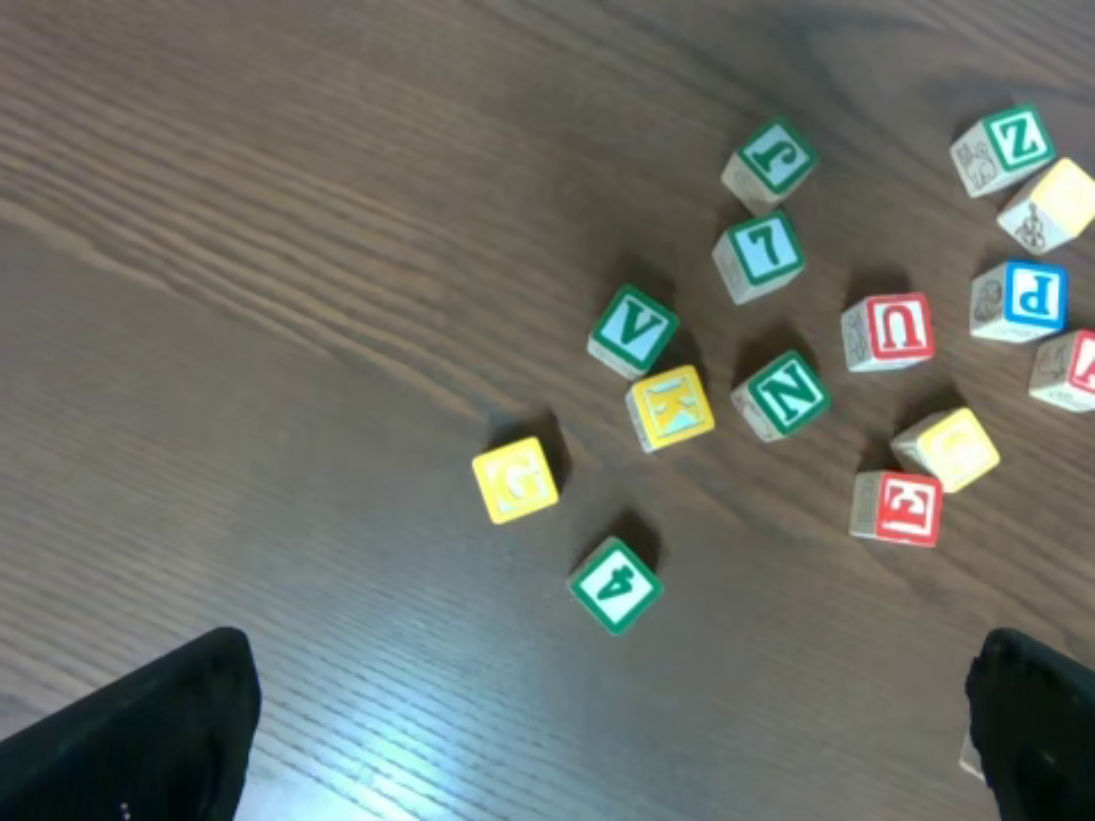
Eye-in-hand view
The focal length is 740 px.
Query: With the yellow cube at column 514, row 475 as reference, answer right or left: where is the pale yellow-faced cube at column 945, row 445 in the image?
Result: Right.
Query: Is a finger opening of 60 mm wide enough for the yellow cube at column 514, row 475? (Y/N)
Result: Y.
